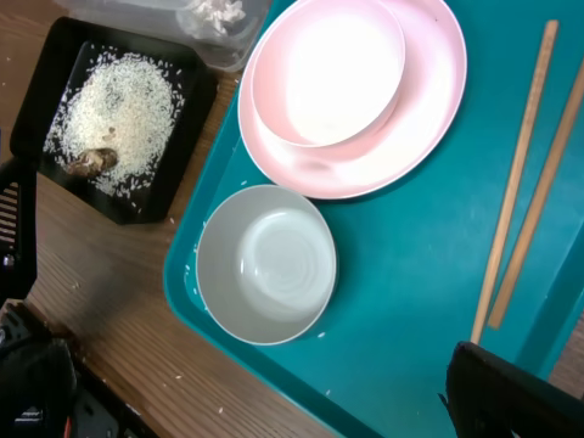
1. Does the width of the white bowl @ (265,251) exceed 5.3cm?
Yep
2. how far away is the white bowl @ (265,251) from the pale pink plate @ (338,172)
Approximately 9.3cm
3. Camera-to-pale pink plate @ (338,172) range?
Approximately 31.6cm
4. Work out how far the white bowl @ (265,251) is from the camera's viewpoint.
Approximately 34.7cm
